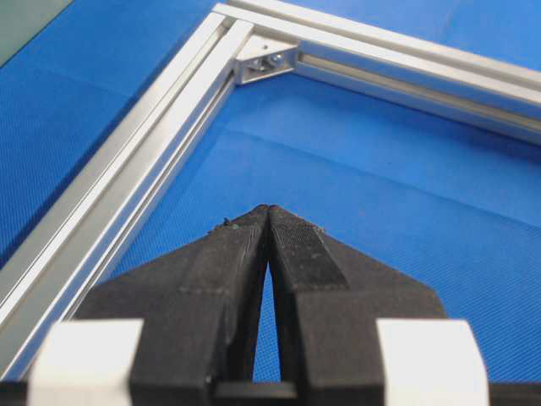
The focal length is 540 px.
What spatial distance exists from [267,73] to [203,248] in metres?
0.238

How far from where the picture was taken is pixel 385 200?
0.901 ft

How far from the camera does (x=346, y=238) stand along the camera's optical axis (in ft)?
0.850

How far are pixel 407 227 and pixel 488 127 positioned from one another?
0.089 meters

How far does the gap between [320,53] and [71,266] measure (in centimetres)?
18.8

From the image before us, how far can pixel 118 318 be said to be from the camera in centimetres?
7.2

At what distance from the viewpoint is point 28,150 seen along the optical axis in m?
0.286

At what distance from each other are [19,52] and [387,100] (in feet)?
0.754

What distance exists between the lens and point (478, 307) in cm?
23.9

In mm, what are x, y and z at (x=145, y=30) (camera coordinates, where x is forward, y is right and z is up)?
(355, -76, 112)

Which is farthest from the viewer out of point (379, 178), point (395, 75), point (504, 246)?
point (395, 75)

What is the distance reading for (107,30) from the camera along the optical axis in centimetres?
35.3

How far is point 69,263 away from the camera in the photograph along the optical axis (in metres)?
0.222

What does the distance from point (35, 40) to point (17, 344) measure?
0.220 m

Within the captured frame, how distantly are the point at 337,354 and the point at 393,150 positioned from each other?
244mm

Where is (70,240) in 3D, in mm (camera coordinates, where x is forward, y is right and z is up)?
(231, -82, -18)

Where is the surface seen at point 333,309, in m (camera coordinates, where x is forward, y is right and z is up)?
(0.073, 0.010, -0.015)

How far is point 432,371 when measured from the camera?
0.206 ft

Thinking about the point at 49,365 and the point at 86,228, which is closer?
the point at 49,365

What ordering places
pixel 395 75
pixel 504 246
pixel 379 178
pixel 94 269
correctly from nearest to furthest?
pixel 94 269
pixel 504 246
pixel 379 178
pixel 395 75

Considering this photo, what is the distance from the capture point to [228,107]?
31.2 centimetres

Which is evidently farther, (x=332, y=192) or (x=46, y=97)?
(x=46, y=97)

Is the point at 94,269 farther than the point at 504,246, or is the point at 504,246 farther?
the point at 504,246
